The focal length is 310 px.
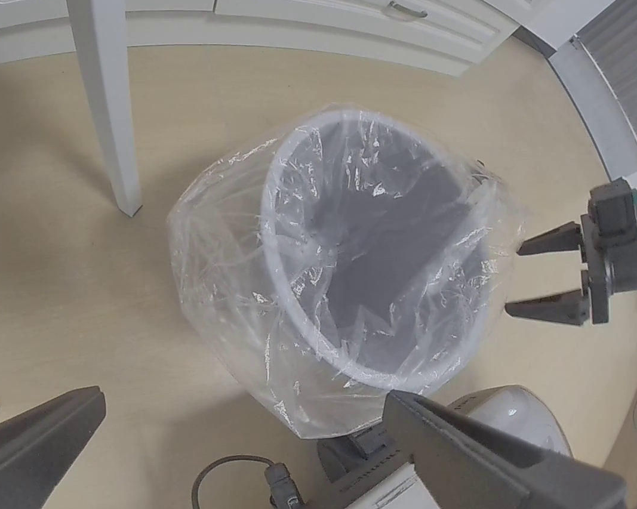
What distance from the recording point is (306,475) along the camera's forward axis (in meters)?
0.396

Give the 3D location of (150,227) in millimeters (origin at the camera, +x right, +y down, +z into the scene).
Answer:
(-228, -37, 378)

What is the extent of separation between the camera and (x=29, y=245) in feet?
0.952

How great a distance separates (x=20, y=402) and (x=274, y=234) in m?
0.387

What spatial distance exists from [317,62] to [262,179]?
1.839ft

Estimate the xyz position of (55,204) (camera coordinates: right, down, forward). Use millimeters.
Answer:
(-353, -68, 318)

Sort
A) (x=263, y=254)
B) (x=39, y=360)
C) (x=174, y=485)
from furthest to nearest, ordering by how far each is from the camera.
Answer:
(x=174, y=485)
(x=39, y=360)
(x=263, y=254)

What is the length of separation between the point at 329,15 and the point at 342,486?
2.394 feet

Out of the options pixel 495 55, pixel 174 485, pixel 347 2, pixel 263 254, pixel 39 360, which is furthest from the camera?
pixel 495 55

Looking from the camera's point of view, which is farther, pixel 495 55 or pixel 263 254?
pixel 495 55

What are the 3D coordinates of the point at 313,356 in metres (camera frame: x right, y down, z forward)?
(-0.002, 0.064, 0.191)

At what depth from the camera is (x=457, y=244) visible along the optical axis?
27.7 centimetres

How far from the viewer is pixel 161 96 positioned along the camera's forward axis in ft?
1.420

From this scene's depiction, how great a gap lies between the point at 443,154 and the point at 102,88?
303mm

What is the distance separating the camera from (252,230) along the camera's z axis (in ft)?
0.629

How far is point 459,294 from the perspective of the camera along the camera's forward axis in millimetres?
267

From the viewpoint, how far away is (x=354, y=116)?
0.849ft

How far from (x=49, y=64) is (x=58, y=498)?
27.09 inches

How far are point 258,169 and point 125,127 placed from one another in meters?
0.130

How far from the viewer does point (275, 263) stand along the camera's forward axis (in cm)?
18.9

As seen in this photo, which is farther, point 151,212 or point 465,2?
point 465,2

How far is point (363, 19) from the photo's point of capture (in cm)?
56.2
